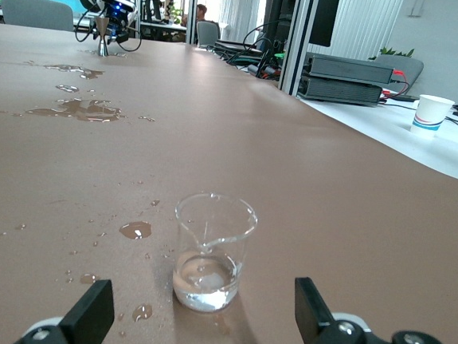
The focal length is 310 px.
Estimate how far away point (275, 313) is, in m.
0.200
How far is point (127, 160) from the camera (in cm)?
36.3
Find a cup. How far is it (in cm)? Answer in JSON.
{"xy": [217, 223], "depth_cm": 27.7}
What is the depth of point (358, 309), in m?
0.211
